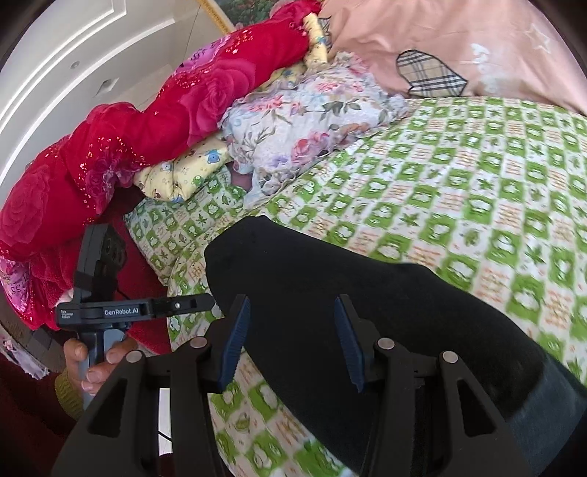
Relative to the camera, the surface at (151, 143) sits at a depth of thirty-three centimetres.
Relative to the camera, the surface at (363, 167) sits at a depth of thirty-six centimetres.
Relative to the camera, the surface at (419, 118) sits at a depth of thirty-five centimetres.
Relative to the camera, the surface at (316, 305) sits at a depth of nineteen centimetres.
